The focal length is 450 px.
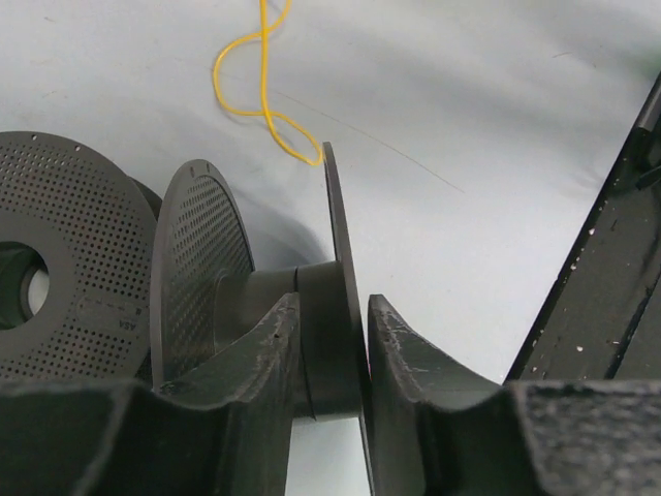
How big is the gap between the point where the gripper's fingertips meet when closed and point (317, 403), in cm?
6.9

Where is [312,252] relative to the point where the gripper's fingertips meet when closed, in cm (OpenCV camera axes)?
(-1.5, -1.6, 19.2)

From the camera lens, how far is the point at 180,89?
36.3 cm

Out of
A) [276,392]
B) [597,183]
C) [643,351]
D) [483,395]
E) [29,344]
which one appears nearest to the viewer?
[483,395]

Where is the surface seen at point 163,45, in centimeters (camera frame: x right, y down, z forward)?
(-13.8, -16.8, 36.9)

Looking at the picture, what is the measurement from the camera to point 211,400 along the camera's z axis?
0.065 metres

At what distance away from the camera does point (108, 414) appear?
0.033 m

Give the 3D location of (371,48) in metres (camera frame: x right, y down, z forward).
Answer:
(0.034, -0.166, 0.367)

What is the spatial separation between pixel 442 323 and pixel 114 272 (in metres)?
0.228

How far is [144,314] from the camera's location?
269mm

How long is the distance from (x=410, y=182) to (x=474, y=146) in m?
0.060

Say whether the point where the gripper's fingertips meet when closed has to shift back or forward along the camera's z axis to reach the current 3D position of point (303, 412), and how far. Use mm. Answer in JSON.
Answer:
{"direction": "forward", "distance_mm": 53}

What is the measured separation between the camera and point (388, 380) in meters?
0.088

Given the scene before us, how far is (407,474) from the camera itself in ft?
0.222

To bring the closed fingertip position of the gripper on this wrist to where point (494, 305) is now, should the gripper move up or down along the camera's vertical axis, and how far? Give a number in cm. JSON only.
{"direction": "down", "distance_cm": 2.4}

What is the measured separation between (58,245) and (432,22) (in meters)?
0.330

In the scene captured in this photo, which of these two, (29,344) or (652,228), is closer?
(29,344)

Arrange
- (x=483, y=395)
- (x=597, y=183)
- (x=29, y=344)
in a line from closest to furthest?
(x=483, y=395) → (x=29, y=344) → (x=597, y=183)

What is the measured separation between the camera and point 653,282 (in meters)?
0.331

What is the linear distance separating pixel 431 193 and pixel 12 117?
34.1 cm

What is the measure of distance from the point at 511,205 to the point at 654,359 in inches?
6.01

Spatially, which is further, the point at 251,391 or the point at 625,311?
the point at 625,311

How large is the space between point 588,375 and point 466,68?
25.8cm

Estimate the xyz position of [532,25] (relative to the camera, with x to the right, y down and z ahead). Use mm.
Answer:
(170, -188, 369)

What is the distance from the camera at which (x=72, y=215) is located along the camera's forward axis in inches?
10.97

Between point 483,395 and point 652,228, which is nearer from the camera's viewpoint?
point 483,395

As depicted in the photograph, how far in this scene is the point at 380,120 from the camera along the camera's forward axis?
357 mm
